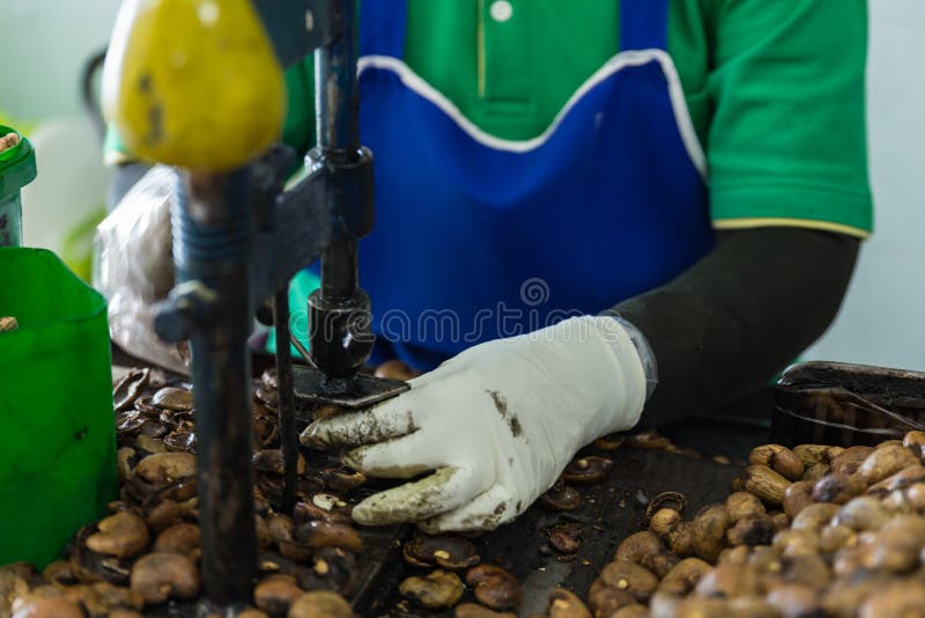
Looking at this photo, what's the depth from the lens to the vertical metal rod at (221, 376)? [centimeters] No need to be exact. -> 81 cm
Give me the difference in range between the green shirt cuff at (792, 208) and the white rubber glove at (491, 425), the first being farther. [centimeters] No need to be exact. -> 25 cm
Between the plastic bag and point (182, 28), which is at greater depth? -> The plastic bag
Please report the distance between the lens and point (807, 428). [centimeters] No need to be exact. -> 104 cm
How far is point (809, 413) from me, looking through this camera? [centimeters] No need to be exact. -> 104 cm
